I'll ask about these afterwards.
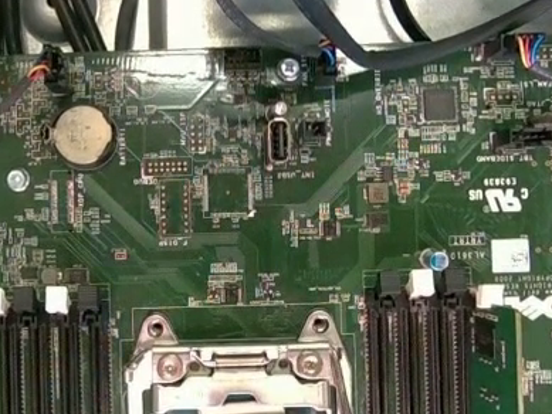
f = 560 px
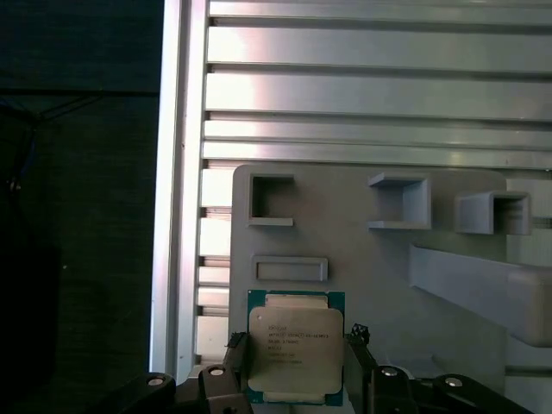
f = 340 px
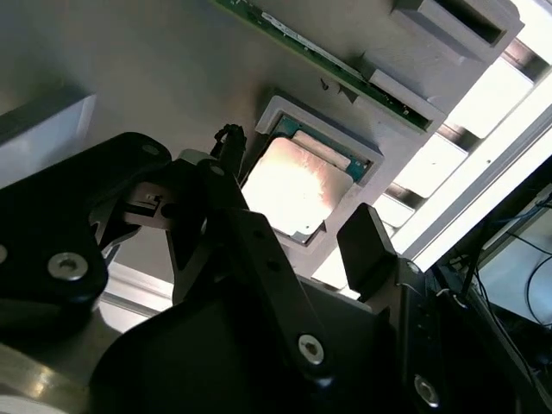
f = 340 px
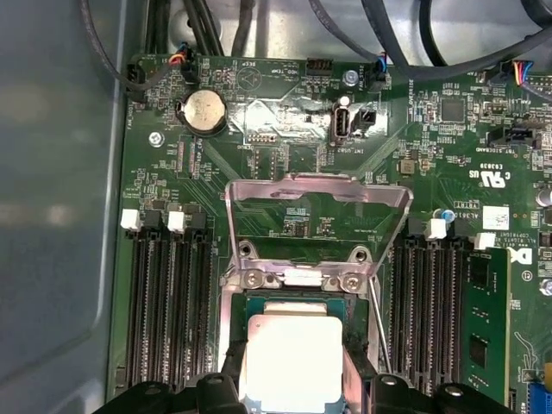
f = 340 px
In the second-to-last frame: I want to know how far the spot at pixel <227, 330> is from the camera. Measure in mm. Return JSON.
{"result_mm": 70}
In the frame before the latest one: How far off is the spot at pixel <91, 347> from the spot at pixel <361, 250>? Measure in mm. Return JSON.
{"result_mm": 99}
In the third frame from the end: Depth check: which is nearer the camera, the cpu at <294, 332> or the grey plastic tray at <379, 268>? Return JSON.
{"result": "cpu"}
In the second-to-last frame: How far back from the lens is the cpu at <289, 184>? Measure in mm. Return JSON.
{"result_mm": 157}
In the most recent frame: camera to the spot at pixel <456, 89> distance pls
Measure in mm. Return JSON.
{"result_mm": 170}
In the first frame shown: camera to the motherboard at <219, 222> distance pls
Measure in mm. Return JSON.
{"result_mm": 193}
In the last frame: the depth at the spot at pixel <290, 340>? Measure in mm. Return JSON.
{"result_mm": 149}
